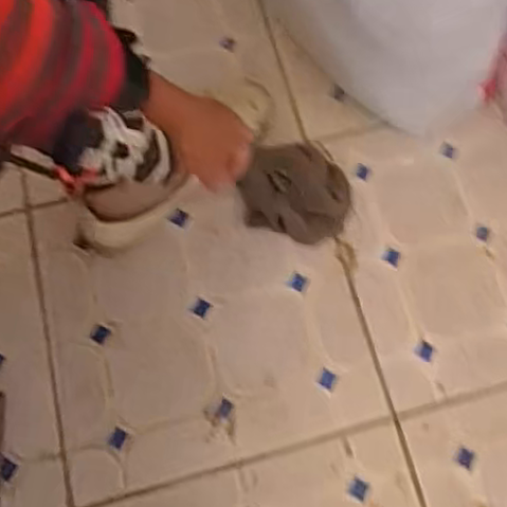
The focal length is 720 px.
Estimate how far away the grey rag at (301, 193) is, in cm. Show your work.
Opposite edges: (238, 193), (352, 194)
Physical size ≈ 12.0 cm
Size in the image = √((352 - 238)² + (194 - 193)²) = 114 px
Distance = focal length · physical size / size in the image = 720 · 12.0 / 114 = 75.8 cm
